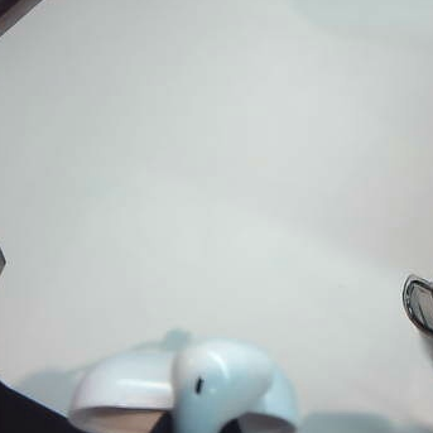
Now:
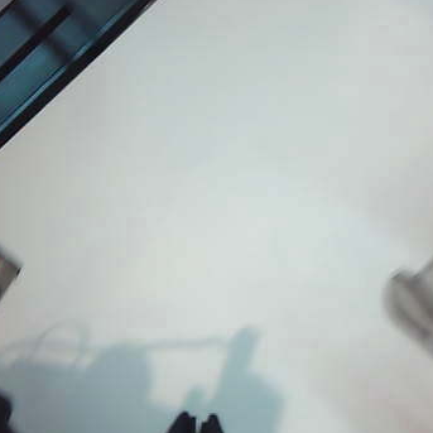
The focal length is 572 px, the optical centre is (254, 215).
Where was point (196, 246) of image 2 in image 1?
[111, 280]
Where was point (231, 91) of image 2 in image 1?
[128, 111]
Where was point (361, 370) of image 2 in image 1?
[333, 395]
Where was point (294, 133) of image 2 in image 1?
[210, 152]
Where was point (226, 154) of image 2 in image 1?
[133, 177]
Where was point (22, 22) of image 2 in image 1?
out of view
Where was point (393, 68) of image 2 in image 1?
[307, 86]
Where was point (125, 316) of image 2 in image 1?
[28, 369]
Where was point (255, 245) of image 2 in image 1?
[185, 273]
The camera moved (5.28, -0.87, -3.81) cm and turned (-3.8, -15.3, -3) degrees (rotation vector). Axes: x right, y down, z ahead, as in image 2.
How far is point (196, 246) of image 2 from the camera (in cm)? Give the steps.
Same point in image 1: (111, 280)
Lens distortion: small
With the camera's turn undone = (111, 280) rotated by (3.8, 15.3, 3) degrees = (265, 237)
Disparity in x = 265 - 196 = 69 px
Pixels from centre = 265 - 254 = 11 px
Depth = (focal length · move right - pixels from centre · move ahead) / disparity = (572 · 5.28 - 11 · (-3.81)) / 69 = (3020.16 - (-41.91)) / 69 = 3062.07 / 69 = 44.4 cm
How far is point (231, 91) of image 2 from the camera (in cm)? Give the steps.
Same point in image 1: (128, 111)
Lens distortion: small
With the camera's turn undone = (128, 111) rotated by (3.8, 15.3, 3) degrees = (289, 71)
Disparity in x = 289 - 231 = 58 px
Pixels from centre = 289 - 254 = 35 px
Depth = (focal length · move right - pixels from centre · move ahead) / disparity = (572 · 5.28 - 35 · (-3.81)) / 58 = (3020.16 - (-133.35)) / 58 = 3153.51 / 58 = 54.4 cm
